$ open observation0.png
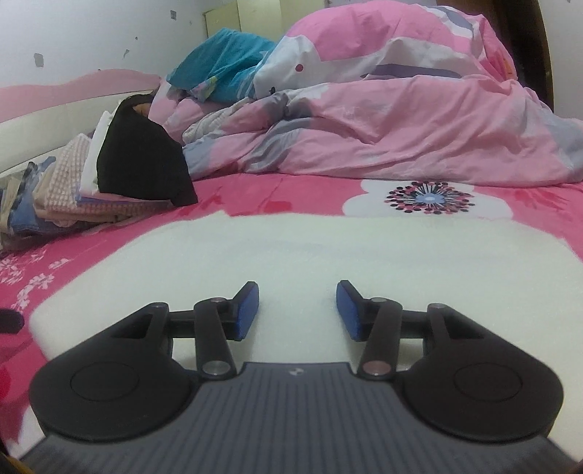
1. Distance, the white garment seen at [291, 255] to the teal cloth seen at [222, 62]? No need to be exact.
Around 29 inches.
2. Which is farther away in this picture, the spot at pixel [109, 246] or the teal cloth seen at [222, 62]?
The teal cloth seen at [222, 62].
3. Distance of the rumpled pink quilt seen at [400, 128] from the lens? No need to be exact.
Around 19 inches.
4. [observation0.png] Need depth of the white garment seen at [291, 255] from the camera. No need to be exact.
Around 8 inches.
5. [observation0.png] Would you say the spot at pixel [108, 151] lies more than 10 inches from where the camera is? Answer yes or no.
Yes.
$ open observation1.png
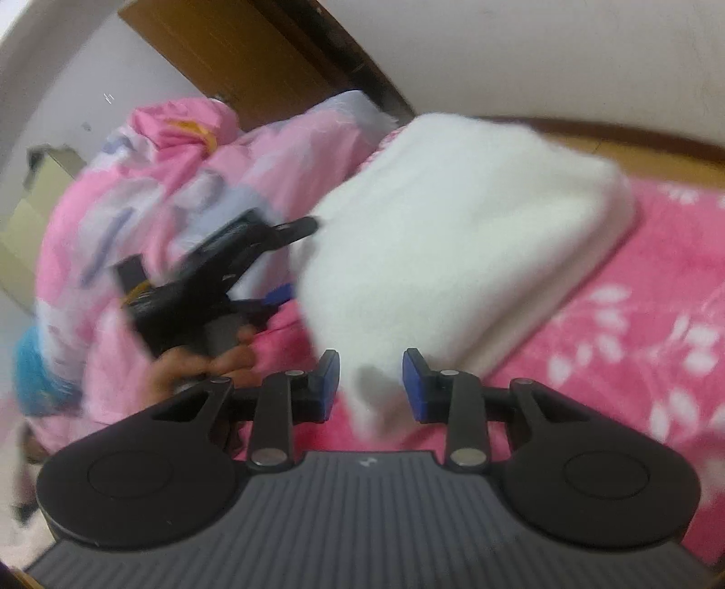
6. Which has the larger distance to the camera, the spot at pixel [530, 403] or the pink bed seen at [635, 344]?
The pink bed seen at [635, 344].
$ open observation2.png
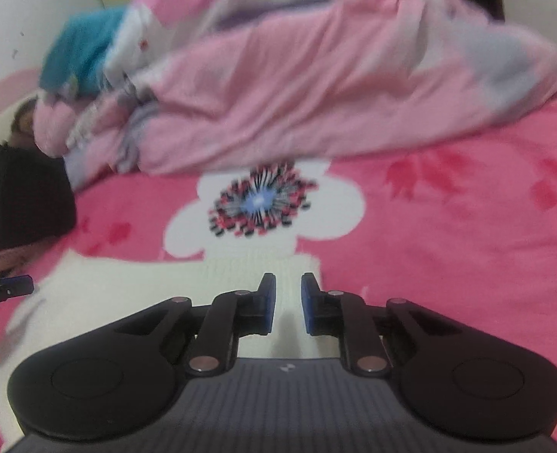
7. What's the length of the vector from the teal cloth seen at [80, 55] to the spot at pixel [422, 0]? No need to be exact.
Around 33 inches.
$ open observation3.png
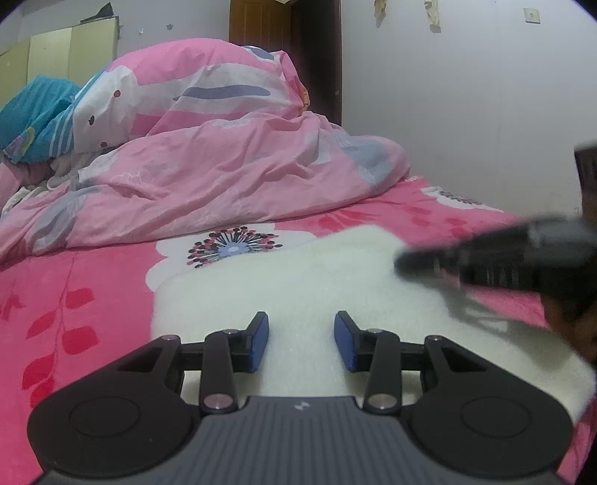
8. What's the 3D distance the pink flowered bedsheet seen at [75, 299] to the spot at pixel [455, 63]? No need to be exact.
Around 69 inches.
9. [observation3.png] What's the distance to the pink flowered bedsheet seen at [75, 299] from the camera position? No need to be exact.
Around 10 inches.
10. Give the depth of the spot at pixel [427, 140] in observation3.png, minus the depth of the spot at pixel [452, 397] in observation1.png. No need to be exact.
52 inches.
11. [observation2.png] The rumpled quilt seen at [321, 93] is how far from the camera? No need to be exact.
Around 14 inches.
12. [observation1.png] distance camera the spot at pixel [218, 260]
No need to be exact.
Around 8 inches.
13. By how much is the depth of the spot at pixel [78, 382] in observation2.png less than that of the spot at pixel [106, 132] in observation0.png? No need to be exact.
17 inches.
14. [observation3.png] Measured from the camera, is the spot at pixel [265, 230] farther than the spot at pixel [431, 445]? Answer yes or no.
Yes.
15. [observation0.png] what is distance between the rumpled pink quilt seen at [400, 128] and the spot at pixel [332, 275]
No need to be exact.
Around 17 inches.
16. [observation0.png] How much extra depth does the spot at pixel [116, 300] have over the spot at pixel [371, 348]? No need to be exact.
Around 4 inches.
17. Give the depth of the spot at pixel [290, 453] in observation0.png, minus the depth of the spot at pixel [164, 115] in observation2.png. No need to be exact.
-18 inches.
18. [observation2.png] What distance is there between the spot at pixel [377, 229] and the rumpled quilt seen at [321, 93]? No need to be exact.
Around 8 inches.
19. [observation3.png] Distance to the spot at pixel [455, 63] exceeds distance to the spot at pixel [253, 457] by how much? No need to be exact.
Around 40 inches.
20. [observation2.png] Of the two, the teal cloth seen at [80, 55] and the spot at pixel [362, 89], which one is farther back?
The teal cloth seen at [80, 55].
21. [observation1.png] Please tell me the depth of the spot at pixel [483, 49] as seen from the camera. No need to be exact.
Around 34 inches.
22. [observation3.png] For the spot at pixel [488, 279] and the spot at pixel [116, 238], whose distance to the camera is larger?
The spot at pixel [116, 238].
